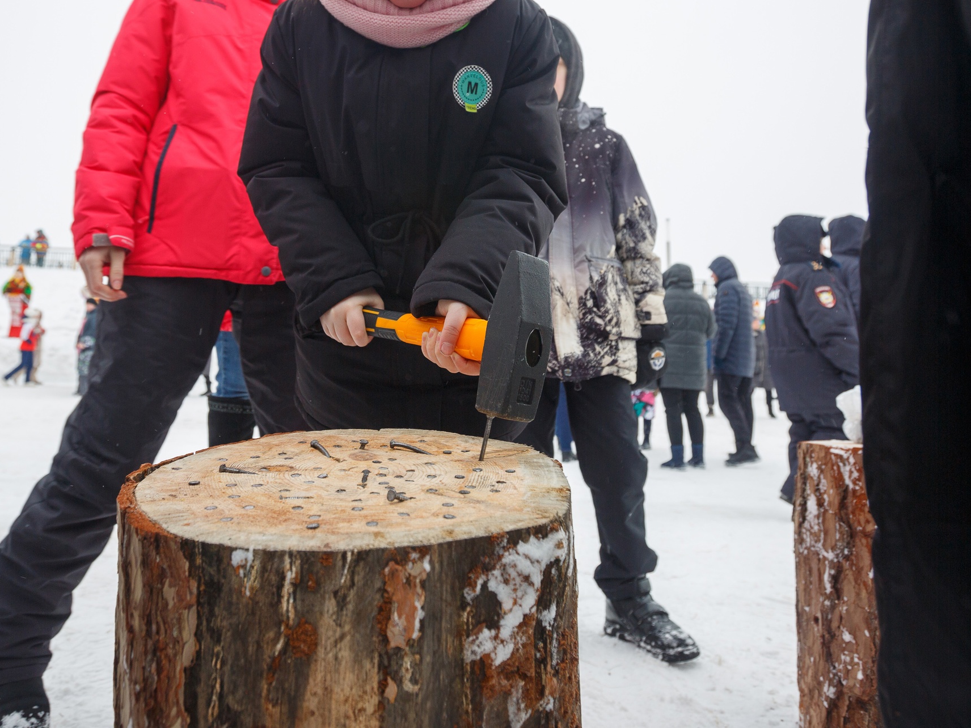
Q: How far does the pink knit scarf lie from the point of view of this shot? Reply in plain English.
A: The camera is 3.9 feet from the pink knit scarf.
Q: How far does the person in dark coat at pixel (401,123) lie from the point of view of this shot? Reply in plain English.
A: The camera is 4.0 feet from the person in dark coat at pixel (401,123).
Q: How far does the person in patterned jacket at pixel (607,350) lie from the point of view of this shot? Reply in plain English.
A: The camera is 5.9 feet from the person in patterned jacket at pixel (607,350).
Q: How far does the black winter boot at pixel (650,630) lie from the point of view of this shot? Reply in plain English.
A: The camera is 5.3 feet from the black winter boot at pixel (650,630).
